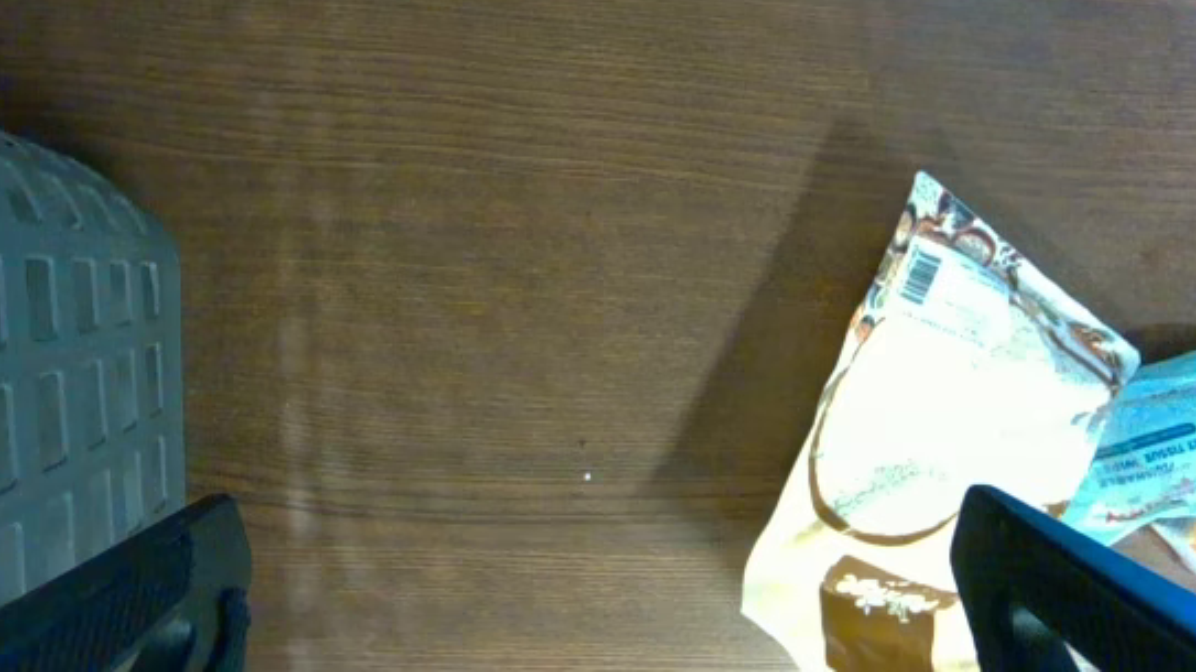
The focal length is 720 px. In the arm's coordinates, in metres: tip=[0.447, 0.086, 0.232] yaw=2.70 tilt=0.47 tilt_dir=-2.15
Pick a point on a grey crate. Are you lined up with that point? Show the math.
Grey crate: pixel (38, 265)
Where the gripper would land: (568, 351)
Gap right in the picture: about -0.163 m
Gap up in the picture: about 0.036 m
Picture right, in the arm's axes = (cos(yaw), sin(yaw)) = (cos(2.70), sin(2.70)) = (-0.904, 0.427)
Picture up, in the arm's axes = (-sin(yaw), cos(yaw)) = (-0.427, -0.904)
Move = gap right * picture right + gap up * picture up = -0.163 * (-0.904, 0.427) + 0.036 * (-0.427, -0.904) = (0.132, -0.102) m
Target = tip + move = (0.447, 0.086) + (0.132, -0.102) = (0.579, -0.016) m
Distance to move = sqrt(0.132^2 + (-0.102)^2) = 0.167 m
Lined up (within 0.02 m)? 0.167 >= 0.02, so no
